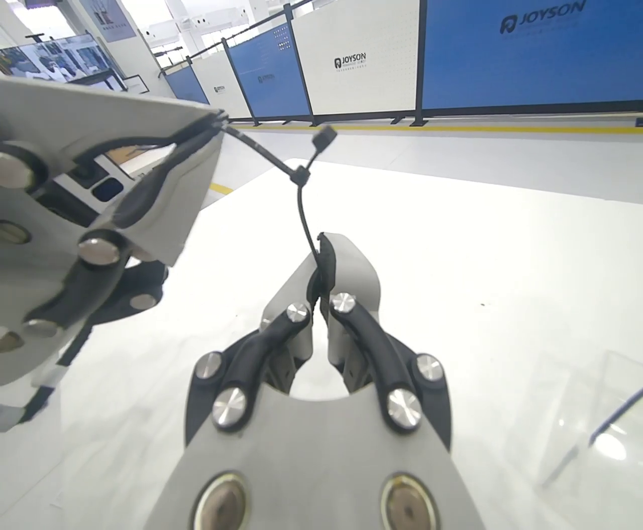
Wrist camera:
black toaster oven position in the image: not found
